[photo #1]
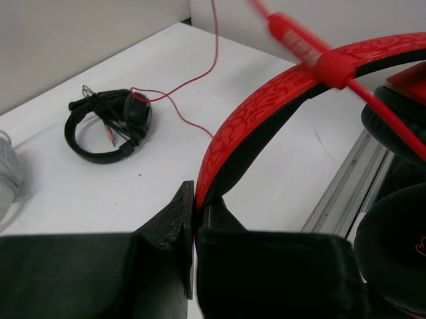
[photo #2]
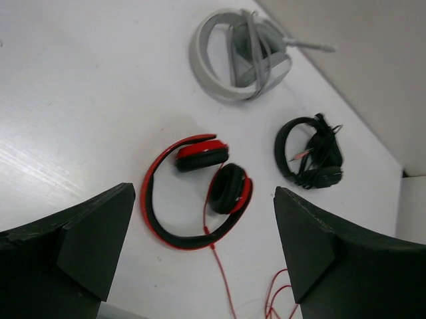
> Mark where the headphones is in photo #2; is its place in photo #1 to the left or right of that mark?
Left.
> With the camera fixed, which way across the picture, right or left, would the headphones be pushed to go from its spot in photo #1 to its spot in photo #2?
Right.
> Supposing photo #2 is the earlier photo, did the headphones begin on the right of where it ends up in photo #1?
Yes.
